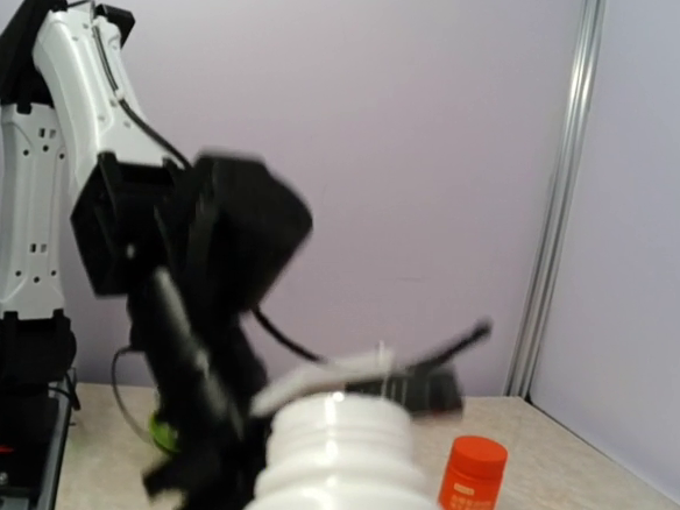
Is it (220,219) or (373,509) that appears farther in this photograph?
(220,219)

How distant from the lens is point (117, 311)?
0.786m

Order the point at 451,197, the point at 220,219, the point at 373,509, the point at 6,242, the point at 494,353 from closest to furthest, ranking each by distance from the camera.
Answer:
the point at 373,509
the point at 220,219
the point at 6,242
the point at 451,197
the point at 494,353

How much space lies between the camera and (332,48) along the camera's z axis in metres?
0.816

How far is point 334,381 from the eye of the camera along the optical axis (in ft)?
0.889

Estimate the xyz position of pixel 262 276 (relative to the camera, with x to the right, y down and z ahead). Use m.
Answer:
(-0.037, 0.010, 0.282)

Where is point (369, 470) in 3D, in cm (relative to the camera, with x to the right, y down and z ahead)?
(0.4, 3.1, 8.3)

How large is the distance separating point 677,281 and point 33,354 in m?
0.788

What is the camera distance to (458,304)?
38.32 inches

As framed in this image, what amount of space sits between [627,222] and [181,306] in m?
0.761

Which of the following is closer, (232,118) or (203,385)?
(203,385)

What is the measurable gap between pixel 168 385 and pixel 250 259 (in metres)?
0.081

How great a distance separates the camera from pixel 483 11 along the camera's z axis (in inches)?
34.75

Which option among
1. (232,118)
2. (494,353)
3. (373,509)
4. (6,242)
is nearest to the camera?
(373,509)

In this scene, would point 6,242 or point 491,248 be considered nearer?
point 6,242

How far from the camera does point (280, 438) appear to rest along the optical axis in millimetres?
95

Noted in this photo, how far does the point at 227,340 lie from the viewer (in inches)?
11.69

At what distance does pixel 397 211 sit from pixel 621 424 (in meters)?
0.465

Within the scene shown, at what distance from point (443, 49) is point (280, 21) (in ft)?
0.840

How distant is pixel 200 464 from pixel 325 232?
63.3 centimetres

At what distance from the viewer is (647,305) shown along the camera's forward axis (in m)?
0.796

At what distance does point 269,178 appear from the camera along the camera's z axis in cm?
30.7

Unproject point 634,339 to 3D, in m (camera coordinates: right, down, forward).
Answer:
(0.431, 0.124, 0.814)
